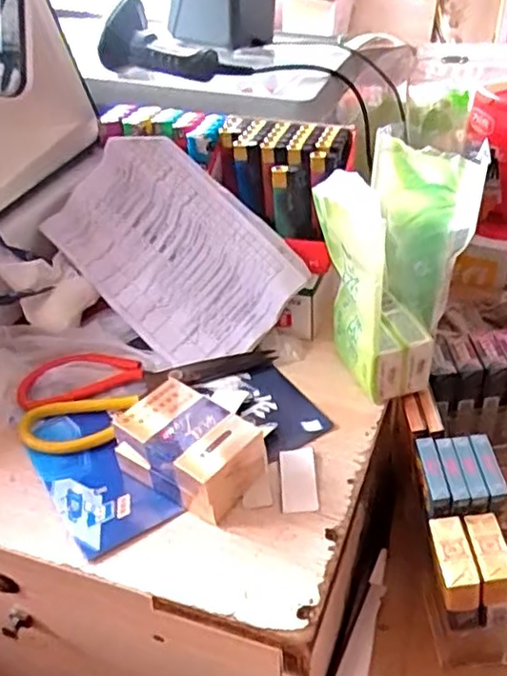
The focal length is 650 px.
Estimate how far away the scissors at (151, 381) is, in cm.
52.1
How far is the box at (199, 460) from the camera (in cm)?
44.4
